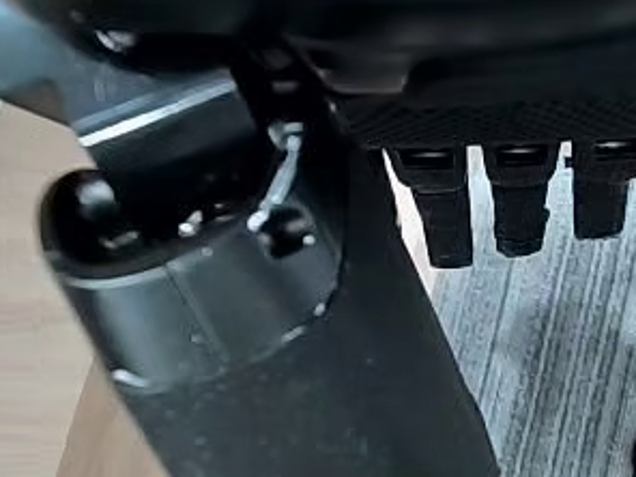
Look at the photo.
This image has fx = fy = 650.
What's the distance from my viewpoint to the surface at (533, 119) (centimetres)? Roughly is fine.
roughly 7 cm
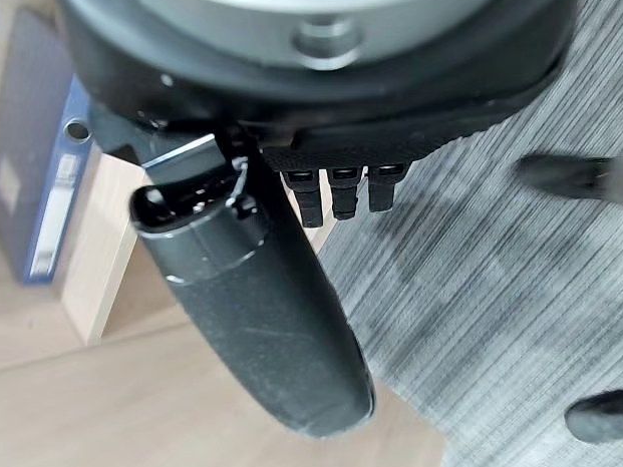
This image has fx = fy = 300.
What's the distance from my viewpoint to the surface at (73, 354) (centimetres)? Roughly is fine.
roughly 34 cm
